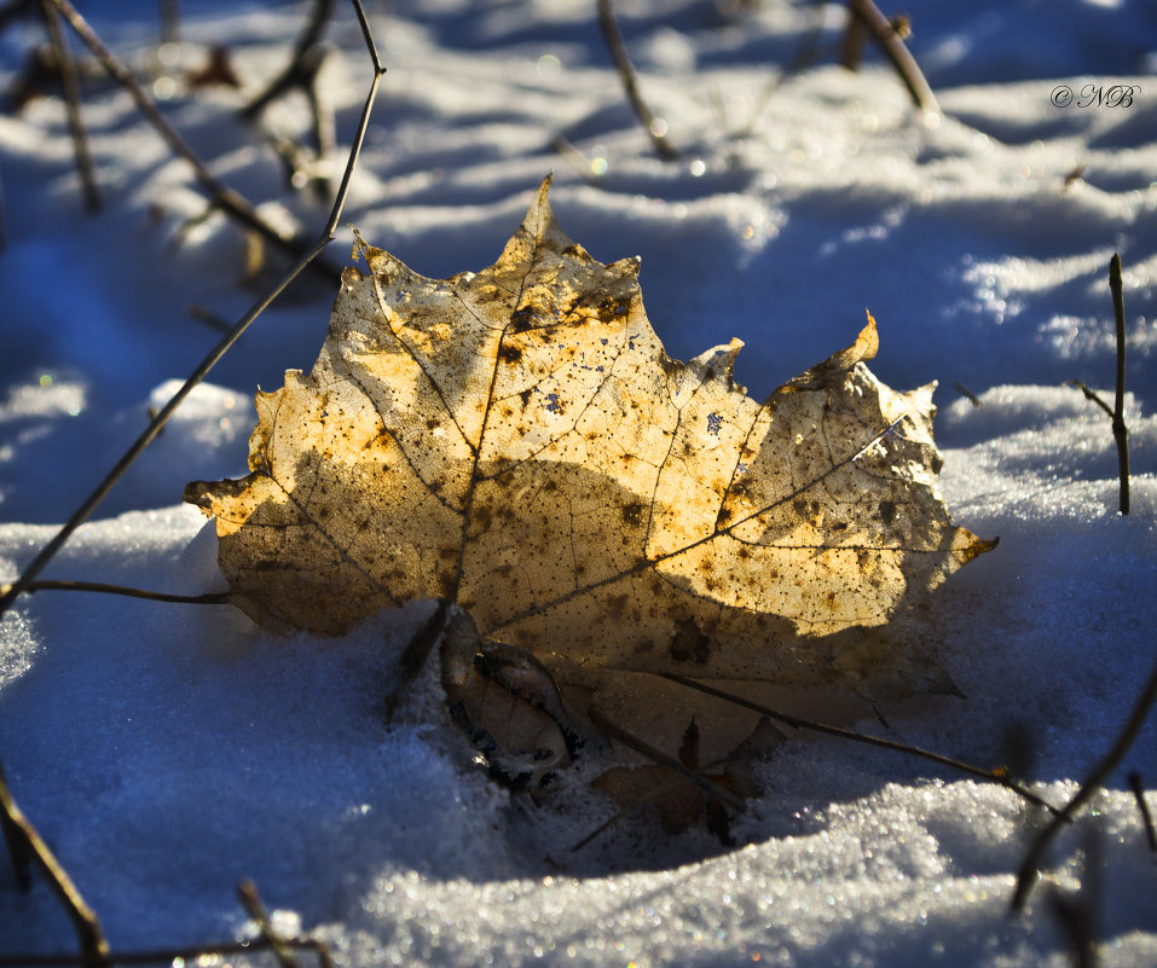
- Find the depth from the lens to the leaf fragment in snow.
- It's about 22.8 centimetres away.
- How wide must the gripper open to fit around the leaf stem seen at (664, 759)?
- Something like 0.2 centimetres.
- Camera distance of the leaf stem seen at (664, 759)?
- The camera is 21.7 centimetres from the leaf stem seen at (664, 759).
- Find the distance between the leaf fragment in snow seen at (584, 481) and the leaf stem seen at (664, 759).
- approx 4.6 centimetres
